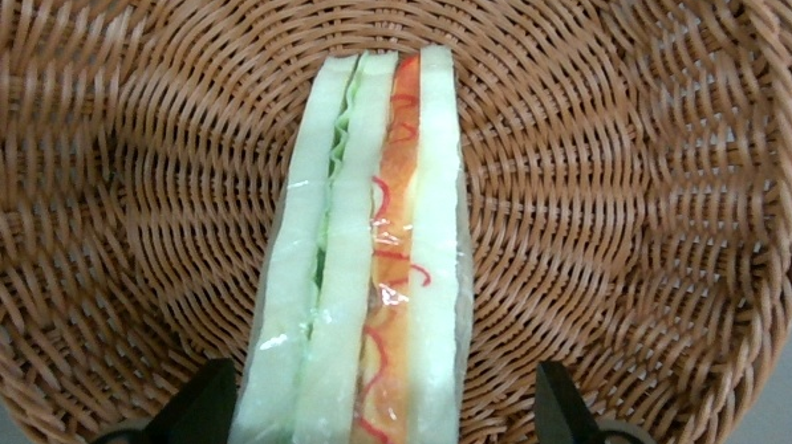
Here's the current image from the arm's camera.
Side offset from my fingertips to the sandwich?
0.004 m to the left to line up with the sandwich.
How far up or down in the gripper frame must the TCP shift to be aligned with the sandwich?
The sandwich is 0.032 m up.
